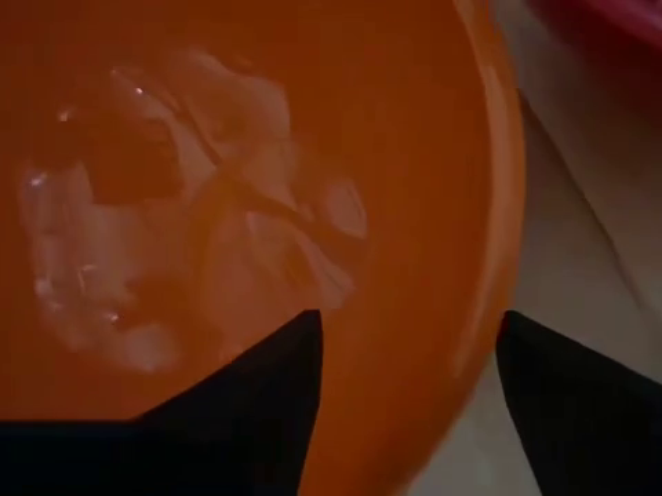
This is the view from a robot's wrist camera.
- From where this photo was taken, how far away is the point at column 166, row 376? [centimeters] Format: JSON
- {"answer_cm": 18}
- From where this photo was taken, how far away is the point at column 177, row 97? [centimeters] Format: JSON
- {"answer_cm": 21}
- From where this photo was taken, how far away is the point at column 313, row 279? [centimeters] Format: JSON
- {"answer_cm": 18}
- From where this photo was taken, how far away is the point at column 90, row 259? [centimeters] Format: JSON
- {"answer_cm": 20}
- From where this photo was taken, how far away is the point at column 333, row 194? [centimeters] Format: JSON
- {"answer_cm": 18}
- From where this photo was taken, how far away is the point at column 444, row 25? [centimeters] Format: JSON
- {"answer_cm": 12}
